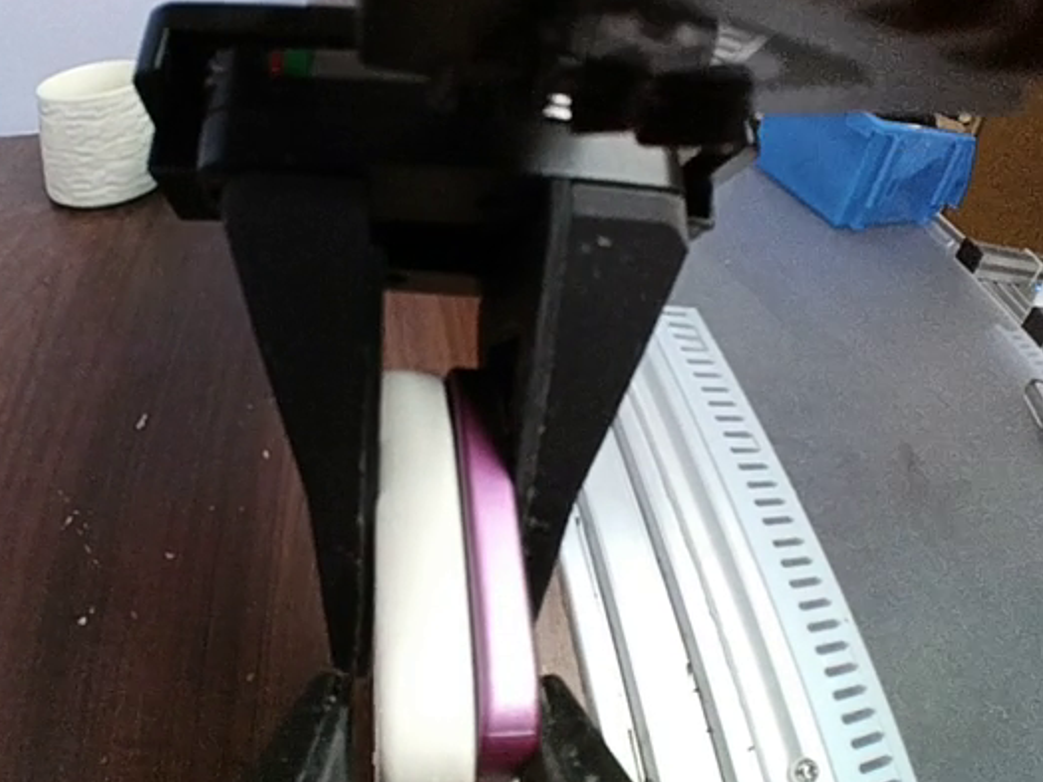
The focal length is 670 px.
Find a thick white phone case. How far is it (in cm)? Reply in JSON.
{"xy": [426, 697], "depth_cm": 7.5}
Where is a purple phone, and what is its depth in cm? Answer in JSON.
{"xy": [505, 657], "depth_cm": 7.8}
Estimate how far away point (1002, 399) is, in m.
0.364
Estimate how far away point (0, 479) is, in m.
0.256
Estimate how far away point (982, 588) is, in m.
0.247
